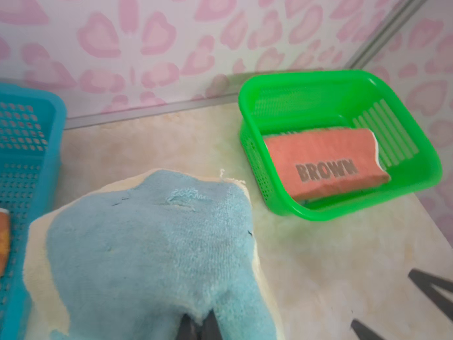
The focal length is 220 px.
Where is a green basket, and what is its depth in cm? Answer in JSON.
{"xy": [285, 102], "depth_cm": 46.6}
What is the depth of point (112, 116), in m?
0.431
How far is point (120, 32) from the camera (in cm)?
32.9
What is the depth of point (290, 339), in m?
0.340
